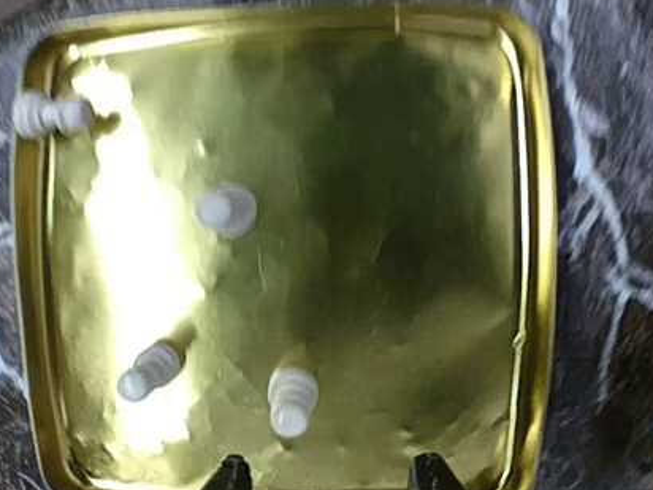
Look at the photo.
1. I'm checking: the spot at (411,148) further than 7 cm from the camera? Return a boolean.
True
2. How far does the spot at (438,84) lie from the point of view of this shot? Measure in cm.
16.8 cm
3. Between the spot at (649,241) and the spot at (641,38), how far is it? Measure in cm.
7.5 cm
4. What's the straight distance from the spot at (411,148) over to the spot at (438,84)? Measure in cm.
2.3 cm
